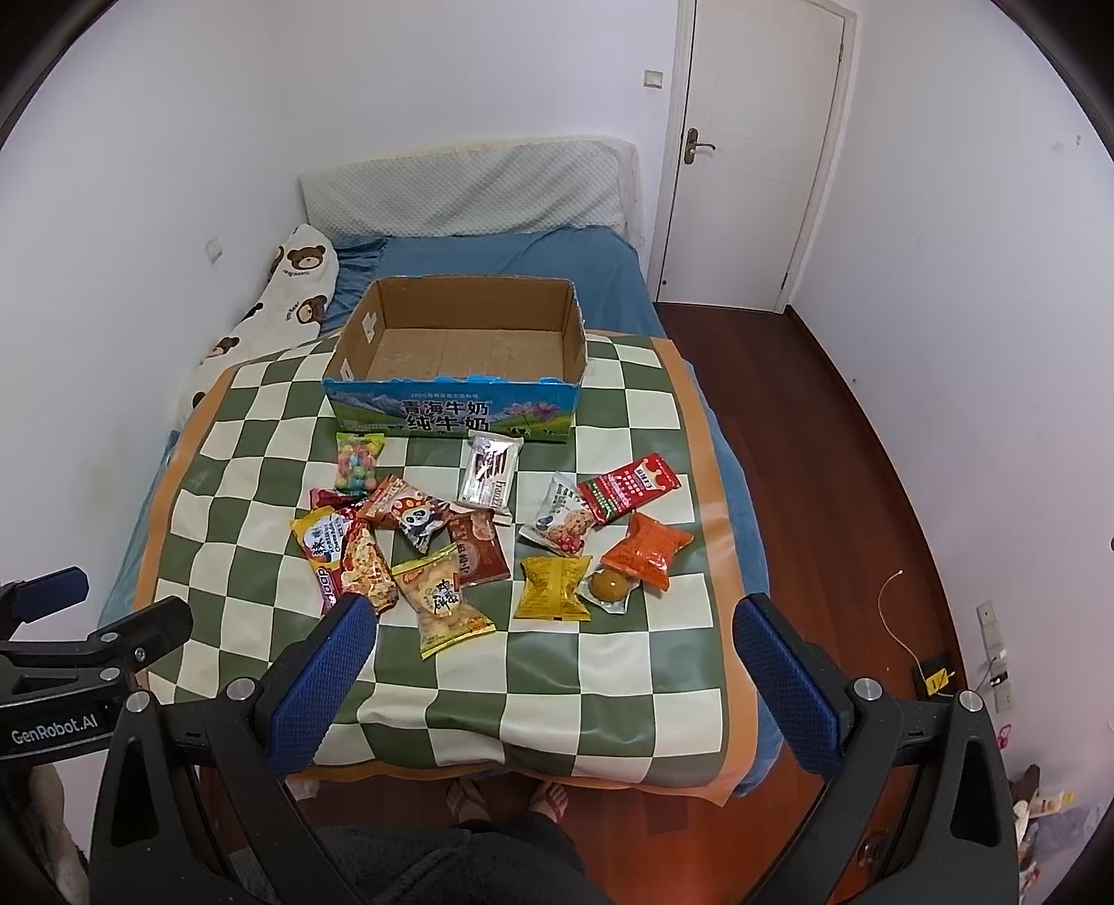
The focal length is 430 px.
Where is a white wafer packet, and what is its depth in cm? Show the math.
Pixel: (491, 474)
Edges: (483, 507), (497, 434)
Span in pixels = √((497 − 483)² + (507 − 434)²) = 74 px
Real span ≈ 10.7 cm
Depth = focal length × real span / span in pixels = 430 × 10.7 / 74 = 62.2 cm
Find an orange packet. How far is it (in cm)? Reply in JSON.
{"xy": [648, 551], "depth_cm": 53.7}
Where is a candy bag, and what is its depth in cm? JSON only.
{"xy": [359, 460], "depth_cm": 59.3}
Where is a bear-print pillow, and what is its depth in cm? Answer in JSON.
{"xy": [279, 300], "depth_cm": 130.7}
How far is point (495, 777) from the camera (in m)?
1.001
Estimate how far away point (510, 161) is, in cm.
147.3
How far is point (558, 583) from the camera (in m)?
0.515
